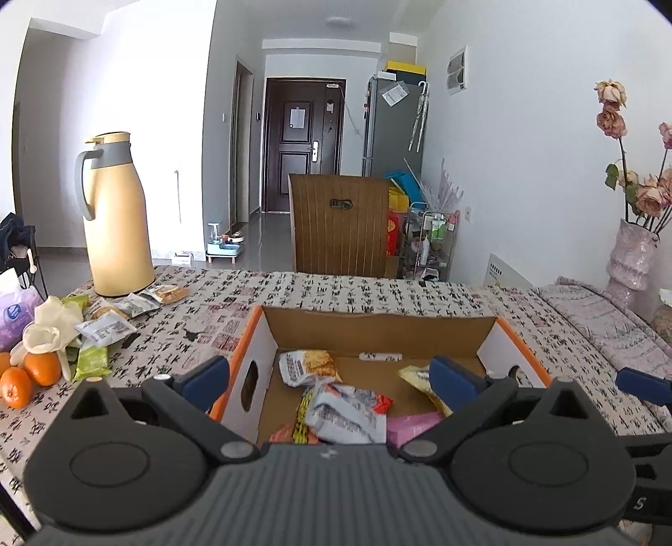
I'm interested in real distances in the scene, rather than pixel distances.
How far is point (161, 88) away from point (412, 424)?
9.857ft

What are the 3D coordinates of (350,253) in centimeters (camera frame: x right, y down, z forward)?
(7.6, -10.5, 120.3)

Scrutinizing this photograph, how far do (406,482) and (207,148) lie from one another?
9.621 ft

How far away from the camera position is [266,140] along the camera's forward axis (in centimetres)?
429.9

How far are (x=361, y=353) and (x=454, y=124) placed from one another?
218.5 cm

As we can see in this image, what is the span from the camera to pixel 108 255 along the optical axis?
478mm

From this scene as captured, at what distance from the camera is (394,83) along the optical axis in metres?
2.512

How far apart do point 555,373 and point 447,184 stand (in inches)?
81.08

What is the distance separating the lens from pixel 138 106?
211.9 cm

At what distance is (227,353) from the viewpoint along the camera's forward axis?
1.298ft

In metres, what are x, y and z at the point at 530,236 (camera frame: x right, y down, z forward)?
(0.868, -0.195, 1.156)

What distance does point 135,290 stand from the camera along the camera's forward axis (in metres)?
0.526

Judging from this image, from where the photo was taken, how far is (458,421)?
0.068 meters

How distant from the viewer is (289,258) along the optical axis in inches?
114.86

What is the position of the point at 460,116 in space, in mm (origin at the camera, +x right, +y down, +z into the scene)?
(912, -1148, 1846)

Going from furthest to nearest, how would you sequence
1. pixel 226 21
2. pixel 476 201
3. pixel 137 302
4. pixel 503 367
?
pixel 226 21, pixel 476 201, pixel 137 302, pixel 503 367

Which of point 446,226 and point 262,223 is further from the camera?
point 262,223

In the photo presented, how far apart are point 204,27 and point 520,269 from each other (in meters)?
2.954

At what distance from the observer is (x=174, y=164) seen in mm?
2370

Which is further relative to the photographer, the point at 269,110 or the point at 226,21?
the point at 269,110

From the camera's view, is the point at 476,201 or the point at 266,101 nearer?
the point at 476,201

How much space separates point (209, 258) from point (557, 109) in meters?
2.776

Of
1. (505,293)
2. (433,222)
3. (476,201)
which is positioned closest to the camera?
(505,293)
